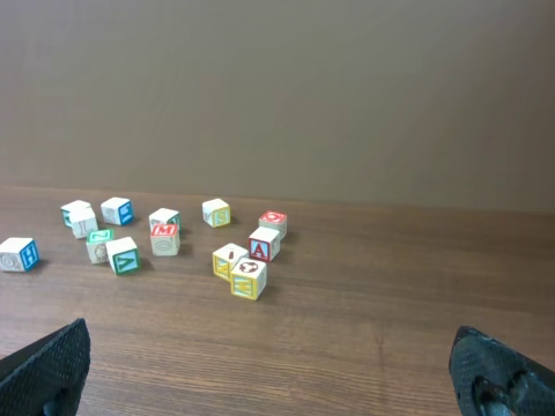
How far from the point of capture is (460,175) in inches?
23.50

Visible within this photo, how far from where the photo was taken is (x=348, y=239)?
519mm

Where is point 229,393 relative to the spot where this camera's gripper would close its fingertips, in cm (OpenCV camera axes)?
(-3.6, 11.2, 20.1)

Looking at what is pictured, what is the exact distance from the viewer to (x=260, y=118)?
0.592m

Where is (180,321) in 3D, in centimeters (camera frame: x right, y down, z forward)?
(-9.5, 11.2, 36.8)

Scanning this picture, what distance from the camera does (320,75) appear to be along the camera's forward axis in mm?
555

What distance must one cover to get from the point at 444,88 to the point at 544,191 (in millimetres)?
236

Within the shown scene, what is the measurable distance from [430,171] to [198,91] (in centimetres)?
38.8

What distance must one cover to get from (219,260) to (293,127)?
26.5cm

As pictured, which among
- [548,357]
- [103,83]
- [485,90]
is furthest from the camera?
[103,83]

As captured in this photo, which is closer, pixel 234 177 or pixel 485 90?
pixel 485 90

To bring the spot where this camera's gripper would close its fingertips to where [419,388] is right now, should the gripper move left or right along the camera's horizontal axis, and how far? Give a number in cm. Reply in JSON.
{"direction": "right", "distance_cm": 11.6}

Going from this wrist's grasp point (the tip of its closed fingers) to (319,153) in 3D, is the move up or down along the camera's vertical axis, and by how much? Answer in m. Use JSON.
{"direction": "up", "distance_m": 0.123}

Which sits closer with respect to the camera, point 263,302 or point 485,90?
point 263,302

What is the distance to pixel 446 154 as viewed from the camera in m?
0.585

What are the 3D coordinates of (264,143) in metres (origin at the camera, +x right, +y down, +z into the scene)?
(-0.022, -0.104, 0.607)

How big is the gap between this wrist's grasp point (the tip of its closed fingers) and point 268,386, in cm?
23.4

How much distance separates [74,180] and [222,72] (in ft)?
1.127

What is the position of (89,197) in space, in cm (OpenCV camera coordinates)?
(-32.6, -1.9, 64.3)

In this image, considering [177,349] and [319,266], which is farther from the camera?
[319,266]

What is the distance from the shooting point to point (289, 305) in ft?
1.289

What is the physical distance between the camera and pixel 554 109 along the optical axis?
0.541 meters

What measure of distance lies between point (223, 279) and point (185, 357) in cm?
11.8

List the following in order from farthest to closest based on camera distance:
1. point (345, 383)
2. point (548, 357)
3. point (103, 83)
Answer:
point (103, 83), point (548, 357), point (345, 383)

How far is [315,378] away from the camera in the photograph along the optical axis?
0.310 meters

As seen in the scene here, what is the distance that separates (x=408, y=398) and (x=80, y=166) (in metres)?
0.624

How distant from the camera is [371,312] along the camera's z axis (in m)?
0.386
